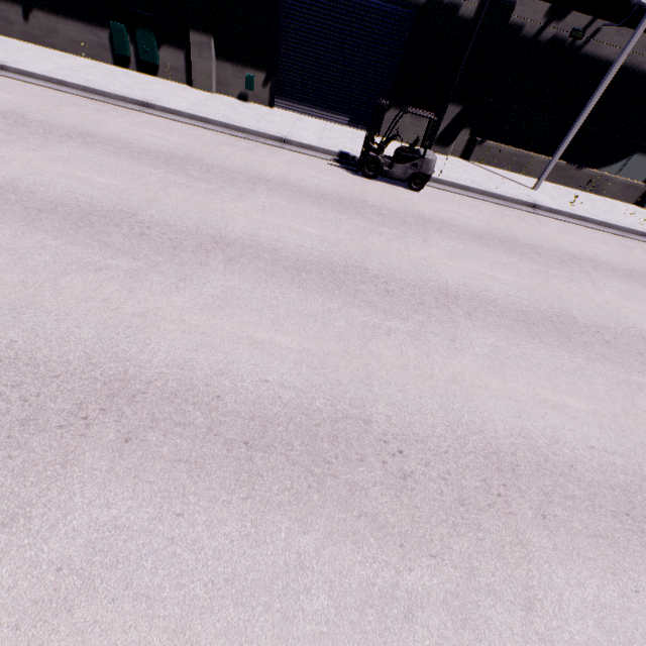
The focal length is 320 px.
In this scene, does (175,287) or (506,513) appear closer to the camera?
(506,513)

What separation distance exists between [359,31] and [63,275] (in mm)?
14455

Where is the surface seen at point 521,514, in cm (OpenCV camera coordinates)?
(240, 232, 392)

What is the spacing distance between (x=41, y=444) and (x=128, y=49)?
17224 mm

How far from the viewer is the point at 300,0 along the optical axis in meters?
12.4

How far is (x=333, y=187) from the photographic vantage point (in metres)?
10.2

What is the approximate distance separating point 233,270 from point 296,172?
230 inches

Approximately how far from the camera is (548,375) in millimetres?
5848

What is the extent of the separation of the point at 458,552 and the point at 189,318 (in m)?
4.63

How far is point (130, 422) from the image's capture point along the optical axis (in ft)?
12.2

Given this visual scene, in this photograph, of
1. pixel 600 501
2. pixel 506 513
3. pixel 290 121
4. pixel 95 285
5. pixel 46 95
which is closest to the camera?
pixel 506 513

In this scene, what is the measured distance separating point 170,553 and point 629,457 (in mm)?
6341

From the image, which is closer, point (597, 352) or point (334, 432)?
point (334, 432)

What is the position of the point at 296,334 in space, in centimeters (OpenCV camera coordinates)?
(-44, 19, 527)

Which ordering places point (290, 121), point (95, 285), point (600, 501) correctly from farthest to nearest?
point (290, 121) → point (95, 285) → point (600, 501)

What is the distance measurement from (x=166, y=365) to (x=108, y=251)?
2.88 m

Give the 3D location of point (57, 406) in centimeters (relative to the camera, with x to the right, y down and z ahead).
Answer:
(-303, 95, 368)

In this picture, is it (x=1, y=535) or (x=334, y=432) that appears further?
(x=334, y=432)

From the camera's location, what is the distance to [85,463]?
3.33 meters

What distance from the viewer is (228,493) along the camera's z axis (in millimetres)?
3416

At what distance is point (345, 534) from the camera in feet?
11.1

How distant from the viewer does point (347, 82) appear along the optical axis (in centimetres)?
1401

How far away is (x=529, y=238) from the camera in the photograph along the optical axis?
1053 cm
